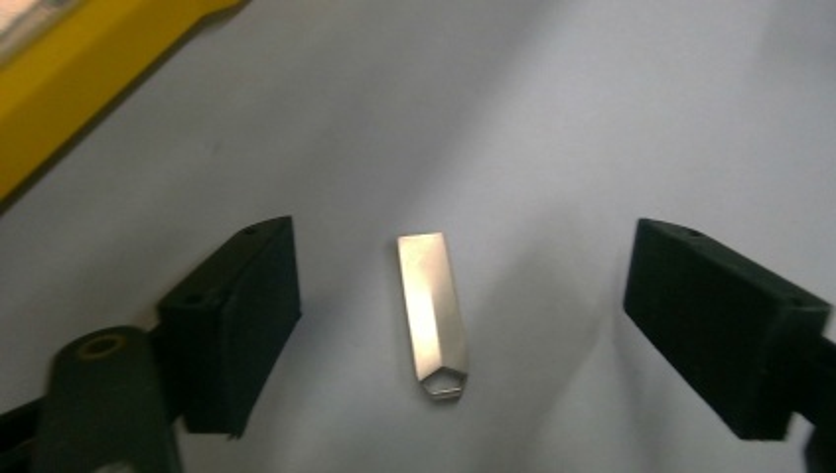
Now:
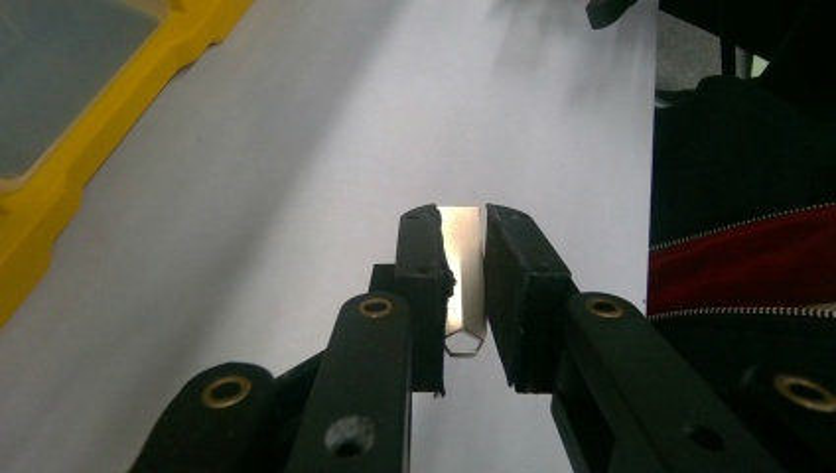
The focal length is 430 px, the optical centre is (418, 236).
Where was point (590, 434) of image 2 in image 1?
on the gripper
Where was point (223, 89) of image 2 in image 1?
[278, 61]
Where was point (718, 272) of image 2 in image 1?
out of view
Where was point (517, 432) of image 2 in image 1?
out of view
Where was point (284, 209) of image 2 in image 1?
[349, 313]
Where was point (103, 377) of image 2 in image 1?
out of view
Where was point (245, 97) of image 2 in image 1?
[312, 78]
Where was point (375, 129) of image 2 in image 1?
[541, 160]
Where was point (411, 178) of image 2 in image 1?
[604, 271]
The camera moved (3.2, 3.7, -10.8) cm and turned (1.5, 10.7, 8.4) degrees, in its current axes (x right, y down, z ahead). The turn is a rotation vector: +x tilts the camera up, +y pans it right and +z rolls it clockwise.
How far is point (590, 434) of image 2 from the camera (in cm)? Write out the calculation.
In image 1: it moves with the camera, so can't triangulate
Depth by eye ≈ 6.8 cm
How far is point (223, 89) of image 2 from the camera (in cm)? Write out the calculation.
In image 1: (278, 61)
Lens distortion: small
Corrected for the turn = (278, 61) rotated by (-1.5, -10.7, -8.4) degrees = (158, 89)
Shift in x = 158 - 223 = -65 px
Pixels from centre = 158 - 418 = -260 px
Depth = (focal length * move right - pixels from centre * move ahead) / shift = (430 * 3.2 - (-260) * (-10.8)) / (-65) = (1376 - 2808) / (-65) = -1432 / (-65) = 22.0 cm
